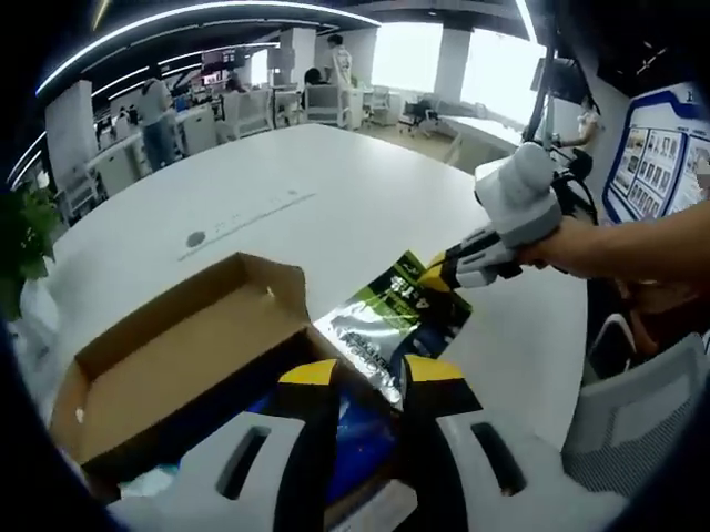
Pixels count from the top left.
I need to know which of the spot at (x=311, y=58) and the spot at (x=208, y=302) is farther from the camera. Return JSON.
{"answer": "spot at (x=311, y=58)"}
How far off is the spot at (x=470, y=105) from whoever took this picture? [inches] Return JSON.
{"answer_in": 137.3}
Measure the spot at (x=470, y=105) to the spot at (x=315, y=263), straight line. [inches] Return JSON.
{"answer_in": 188.5}
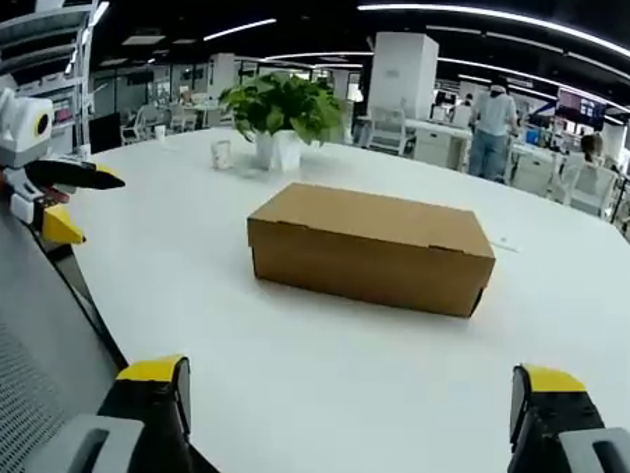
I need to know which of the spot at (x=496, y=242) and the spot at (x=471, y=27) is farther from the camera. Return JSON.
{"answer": "spot at (x=471, y=27)"}
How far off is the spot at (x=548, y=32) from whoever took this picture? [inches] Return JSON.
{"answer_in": 109.1}
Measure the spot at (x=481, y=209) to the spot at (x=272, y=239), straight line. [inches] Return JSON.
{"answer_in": 23.1}
